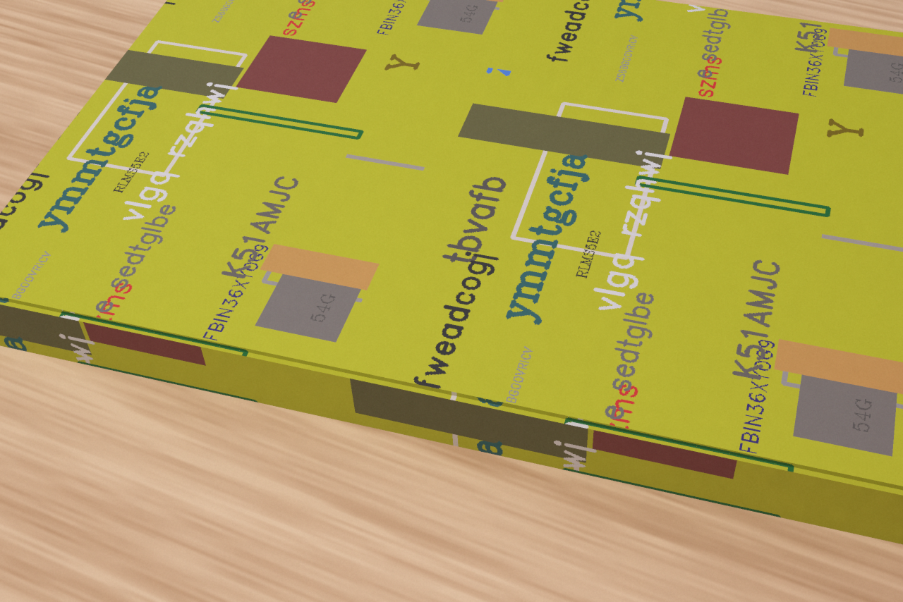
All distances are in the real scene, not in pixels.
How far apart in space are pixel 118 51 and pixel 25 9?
0.035 metres

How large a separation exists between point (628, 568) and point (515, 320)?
0.048m

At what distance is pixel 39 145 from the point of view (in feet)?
0.936

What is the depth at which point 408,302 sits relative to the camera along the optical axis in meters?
0.228

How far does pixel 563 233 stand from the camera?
0.238 meters

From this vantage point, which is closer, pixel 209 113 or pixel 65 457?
pixel 65 457

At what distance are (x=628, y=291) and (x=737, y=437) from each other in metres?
0.036

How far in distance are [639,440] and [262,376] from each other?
0.069m

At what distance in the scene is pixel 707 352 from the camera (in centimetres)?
21.7

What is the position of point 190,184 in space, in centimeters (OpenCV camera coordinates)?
(-5.3, -2.4, 25.2)

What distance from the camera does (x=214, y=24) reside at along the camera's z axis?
290mm

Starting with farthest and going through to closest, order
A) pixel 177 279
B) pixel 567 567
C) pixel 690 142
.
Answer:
pixel 690 142 > pixel 177 279 > pixel 567 567

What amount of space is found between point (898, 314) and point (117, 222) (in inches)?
5.83

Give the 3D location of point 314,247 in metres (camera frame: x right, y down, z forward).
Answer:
(-0.026, -0.010, 0.238)

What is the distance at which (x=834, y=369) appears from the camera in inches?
8.38

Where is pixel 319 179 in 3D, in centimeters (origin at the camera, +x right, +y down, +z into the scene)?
(-2.7, -2.5, 25.2)

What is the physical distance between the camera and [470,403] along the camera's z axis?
8.36 inches

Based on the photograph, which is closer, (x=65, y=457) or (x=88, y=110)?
(x=65, y=457)

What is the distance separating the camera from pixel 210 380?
23.1 centimetres

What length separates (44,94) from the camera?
298 millimetres

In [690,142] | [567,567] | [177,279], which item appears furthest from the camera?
[690,142]

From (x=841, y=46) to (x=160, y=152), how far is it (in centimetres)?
15.0
